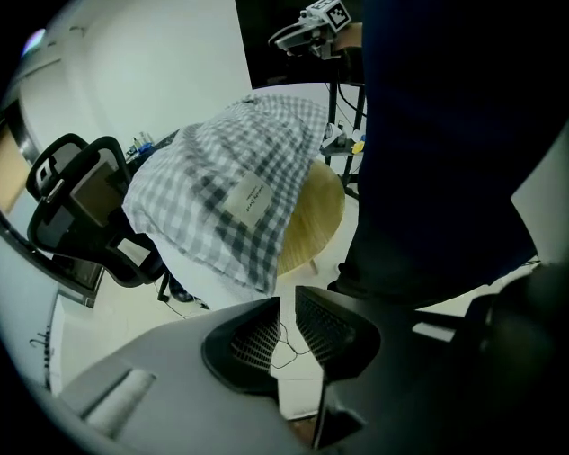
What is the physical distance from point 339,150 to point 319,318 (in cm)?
91.6

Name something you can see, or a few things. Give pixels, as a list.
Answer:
- small white label (246, 197)

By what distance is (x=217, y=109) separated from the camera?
861mm

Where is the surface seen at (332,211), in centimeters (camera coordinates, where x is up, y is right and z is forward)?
(3.8, 11.5, 31.7)

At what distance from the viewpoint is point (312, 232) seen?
29.3 centimetres

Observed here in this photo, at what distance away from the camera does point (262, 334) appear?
8.0cm

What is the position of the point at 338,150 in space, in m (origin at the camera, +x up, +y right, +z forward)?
(0.480, 0.337, 0.744)

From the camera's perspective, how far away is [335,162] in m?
1.428

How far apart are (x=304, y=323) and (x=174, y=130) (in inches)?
68.82

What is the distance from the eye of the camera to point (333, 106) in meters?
0.675

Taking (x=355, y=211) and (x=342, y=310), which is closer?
(x=342, y=310)

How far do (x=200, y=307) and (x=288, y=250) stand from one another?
3.393 feet

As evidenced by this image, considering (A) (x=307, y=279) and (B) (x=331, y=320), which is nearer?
(B) (x=331, y=320)

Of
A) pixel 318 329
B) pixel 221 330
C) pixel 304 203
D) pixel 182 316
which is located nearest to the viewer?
pixel 221 330

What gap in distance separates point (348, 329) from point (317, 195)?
0.326 metres

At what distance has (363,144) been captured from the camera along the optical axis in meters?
0.691

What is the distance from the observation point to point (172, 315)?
807 mm

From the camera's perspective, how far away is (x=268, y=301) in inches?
3.77
